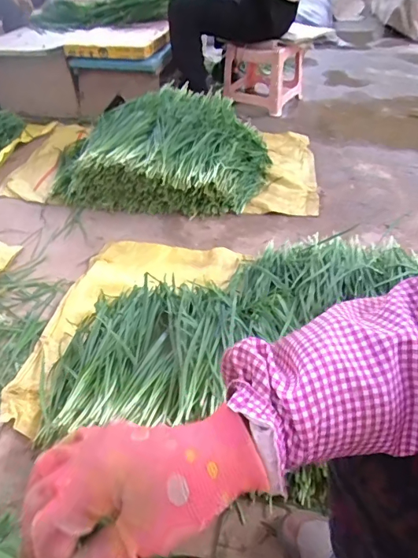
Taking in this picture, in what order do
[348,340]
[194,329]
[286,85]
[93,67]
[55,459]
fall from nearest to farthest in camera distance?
[55,459] < [348,340] < [194,329] < [93,67] < [286,85]

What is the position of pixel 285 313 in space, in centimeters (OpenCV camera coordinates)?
(14.0, 6.3, 80.6)

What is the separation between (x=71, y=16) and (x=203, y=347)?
66.55 inches

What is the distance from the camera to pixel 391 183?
4.523 ft

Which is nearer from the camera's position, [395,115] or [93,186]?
[93,186]

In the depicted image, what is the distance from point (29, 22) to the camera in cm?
191.6

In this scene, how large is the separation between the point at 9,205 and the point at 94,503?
49.61 inches

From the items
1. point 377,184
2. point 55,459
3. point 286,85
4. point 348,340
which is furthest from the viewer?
point 286,85

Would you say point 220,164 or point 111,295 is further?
point 220,164

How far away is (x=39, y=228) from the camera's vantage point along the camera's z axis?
124.0cm

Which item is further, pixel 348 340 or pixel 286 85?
pixel 286 85

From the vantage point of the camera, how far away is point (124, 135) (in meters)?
1.238

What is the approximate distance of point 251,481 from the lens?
0.833 feet

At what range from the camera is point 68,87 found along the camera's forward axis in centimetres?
173.6

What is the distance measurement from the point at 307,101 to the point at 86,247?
114.5cm

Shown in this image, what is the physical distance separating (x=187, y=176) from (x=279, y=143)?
520 mm

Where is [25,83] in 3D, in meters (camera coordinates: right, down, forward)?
(-0.740, -0.786, 1.773)

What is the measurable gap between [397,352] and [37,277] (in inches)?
37.72

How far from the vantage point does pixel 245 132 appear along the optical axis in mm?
1486

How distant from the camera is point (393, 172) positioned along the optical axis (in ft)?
4.636

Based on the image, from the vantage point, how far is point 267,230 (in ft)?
3.953

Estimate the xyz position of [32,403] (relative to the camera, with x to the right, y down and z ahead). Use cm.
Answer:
(-31.7, 22.4, 78.9)

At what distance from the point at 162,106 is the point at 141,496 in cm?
130.5
